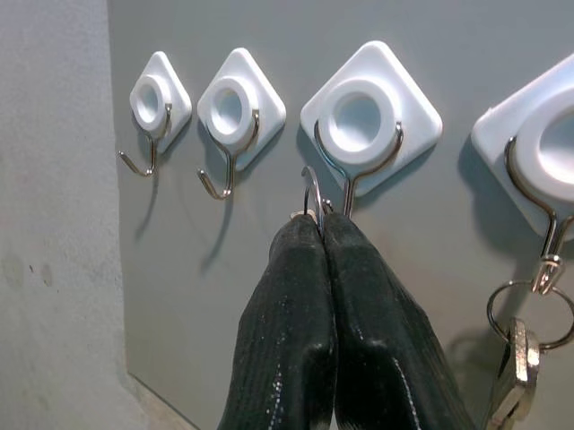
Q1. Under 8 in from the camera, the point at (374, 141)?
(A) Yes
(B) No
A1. A

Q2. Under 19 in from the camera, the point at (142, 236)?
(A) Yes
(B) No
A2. A

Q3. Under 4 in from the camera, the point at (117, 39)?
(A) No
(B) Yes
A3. A

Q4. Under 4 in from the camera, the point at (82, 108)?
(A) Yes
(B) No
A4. B

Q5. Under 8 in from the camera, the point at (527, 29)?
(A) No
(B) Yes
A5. B

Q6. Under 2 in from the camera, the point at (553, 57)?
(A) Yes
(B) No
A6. B

